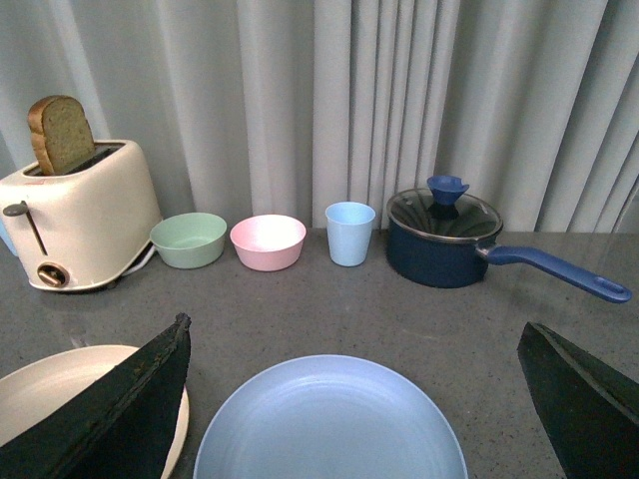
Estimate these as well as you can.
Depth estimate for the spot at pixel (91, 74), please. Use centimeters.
approximately 58 centimeters
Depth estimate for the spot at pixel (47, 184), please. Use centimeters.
approximately 48 centimeters
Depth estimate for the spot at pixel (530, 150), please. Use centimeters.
approximately 65 centimeters
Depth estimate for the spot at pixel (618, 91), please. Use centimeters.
approximately 58 centimeters
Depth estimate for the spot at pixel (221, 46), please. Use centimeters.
approximately 59 centimeters
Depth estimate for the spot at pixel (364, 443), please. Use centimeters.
approximately 36 centimeters
